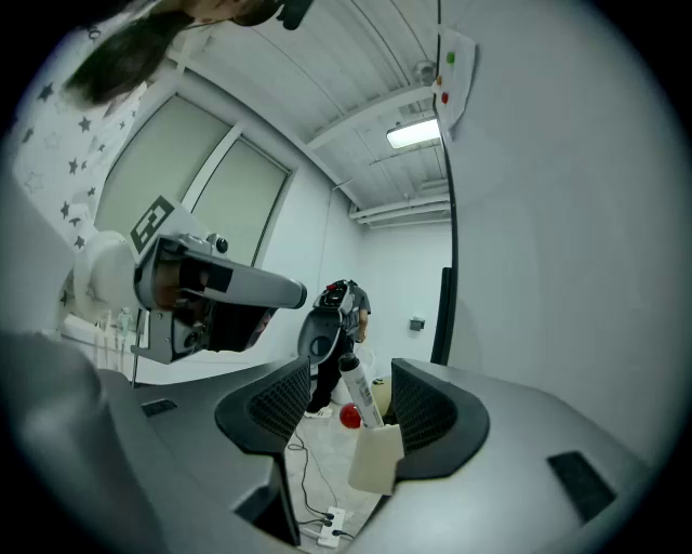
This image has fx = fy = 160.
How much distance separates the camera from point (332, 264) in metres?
Point (332, 264) sits about 2.35 metres away.
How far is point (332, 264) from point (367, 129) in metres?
I'd say 1.78 metres.
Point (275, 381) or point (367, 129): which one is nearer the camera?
Point (275, 381) is in front.
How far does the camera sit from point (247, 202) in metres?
Roughly 1.57 metres from the viewpoint.
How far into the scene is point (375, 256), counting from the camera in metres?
2.66 metres from the camera.
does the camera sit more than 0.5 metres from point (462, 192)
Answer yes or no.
no
